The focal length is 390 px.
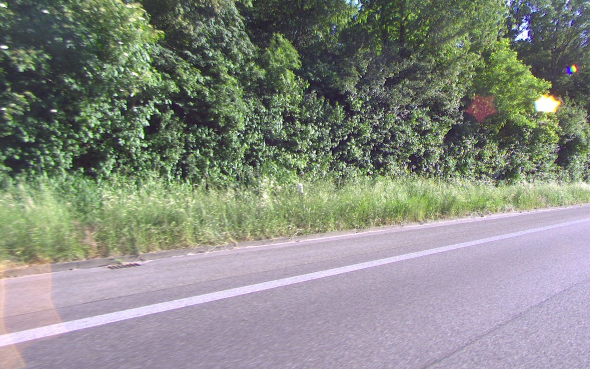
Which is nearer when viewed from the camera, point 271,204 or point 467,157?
point 271,204

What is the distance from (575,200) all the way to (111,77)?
81.8 feet

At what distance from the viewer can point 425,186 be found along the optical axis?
1485cm

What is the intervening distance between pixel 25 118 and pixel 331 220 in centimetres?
787

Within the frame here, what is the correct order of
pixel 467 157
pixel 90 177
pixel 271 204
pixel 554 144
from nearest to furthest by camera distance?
pixel 271 204 < pixel 90 177 < pixel 467 157 < pixel 554 144

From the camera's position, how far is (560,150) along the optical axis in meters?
30.6

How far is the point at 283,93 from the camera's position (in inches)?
572

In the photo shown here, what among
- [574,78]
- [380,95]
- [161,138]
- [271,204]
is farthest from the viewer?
[574,78]

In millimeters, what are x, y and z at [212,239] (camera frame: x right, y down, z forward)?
(-1726, 1110, 8417)

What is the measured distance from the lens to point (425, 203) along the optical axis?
43.4 feet

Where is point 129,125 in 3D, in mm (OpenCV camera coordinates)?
(-4607, -1576, 11118)

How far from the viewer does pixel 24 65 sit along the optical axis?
9.41 metres

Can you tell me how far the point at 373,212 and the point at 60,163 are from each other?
328 inches

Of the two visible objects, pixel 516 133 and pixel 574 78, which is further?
pixel 574 78

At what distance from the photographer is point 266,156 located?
13.6m

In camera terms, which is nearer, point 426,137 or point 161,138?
point 161,138

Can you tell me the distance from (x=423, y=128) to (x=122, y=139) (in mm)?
13800

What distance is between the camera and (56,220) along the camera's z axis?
7.18 m

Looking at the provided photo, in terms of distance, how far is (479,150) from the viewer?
2215 cm

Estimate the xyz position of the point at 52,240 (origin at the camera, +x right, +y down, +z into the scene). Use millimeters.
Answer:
(-4023, 898, 6731)

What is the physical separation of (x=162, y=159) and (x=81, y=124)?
2.43 m

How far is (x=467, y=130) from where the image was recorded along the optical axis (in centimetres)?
2142

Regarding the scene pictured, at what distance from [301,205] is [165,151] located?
4.47 meters
